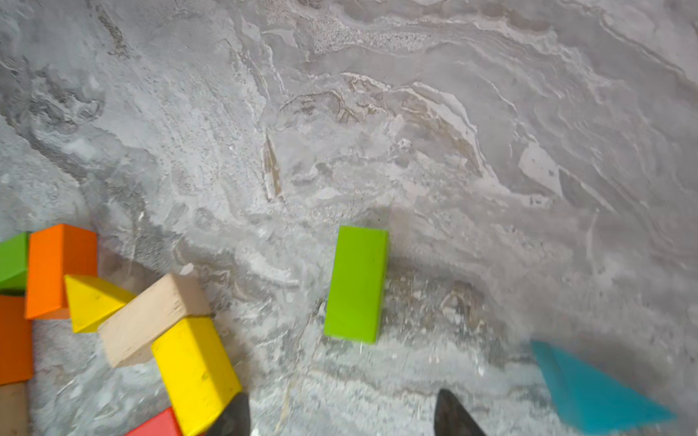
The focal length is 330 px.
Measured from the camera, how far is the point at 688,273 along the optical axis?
7.27 inches

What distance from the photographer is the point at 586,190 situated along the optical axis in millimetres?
206

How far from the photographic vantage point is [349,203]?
9.15 inches

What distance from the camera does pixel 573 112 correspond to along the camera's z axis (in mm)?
220

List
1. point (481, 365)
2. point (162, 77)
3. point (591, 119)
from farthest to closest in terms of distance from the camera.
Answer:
point (162, 77) → point (591, 119) → point (481, 365)

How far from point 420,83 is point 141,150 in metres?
0.236

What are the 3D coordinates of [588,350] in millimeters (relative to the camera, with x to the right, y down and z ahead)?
(133, 69, 184)

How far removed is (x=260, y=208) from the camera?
244mm

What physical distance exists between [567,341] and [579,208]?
75 mm

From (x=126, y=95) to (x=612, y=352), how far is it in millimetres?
406

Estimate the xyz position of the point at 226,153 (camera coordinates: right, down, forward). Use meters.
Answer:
(-0.098, -0.048, 0.263)

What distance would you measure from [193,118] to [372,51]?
15.6 centimetres

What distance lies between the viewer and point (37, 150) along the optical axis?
303 millimetres

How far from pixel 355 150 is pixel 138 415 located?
22.9 centimetres

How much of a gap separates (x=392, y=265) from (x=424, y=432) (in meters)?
0.092

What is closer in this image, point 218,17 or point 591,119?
point 591,119

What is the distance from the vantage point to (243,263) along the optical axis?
0.236 metres

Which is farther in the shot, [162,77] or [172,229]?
[162,77]

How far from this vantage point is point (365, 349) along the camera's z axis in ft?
0.673

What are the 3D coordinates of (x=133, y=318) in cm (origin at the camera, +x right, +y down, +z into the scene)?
(-13.8, 6.0, 20.9)

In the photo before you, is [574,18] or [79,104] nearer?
[574,18]

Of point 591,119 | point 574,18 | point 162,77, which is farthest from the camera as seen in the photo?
point 162,77

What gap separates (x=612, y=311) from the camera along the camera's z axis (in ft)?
0.611
